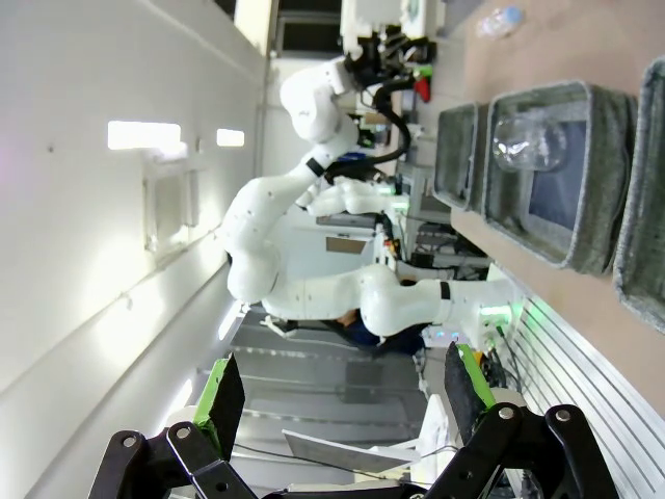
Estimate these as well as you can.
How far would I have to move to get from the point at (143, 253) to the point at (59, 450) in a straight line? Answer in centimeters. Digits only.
160.2
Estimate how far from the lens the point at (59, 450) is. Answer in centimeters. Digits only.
162.4
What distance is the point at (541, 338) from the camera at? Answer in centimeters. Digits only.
74.1
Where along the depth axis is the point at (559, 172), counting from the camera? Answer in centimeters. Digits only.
48.9
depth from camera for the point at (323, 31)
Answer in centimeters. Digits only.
556.0
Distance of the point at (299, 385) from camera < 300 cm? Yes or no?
no
